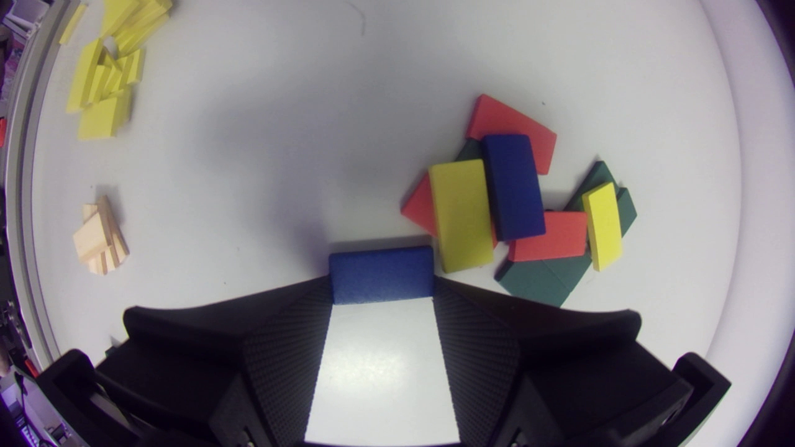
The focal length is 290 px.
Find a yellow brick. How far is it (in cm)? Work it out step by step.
Position in the image: (461, 214)
Endpoints: (454, 162), (469, 268)
Apparent span = √((469 − 454)² + (268 − 162)²) = 107 px
Physical span ≈ 4.2 cm
Depth = focal length × physical span / apparent span = 290 × 4.2 / 107 = 11.4 cm
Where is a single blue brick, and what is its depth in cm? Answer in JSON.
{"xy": [380, 273], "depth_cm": 13.6}
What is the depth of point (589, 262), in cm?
11.9
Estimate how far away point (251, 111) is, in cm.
10.8
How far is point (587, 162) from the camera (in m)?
0.12
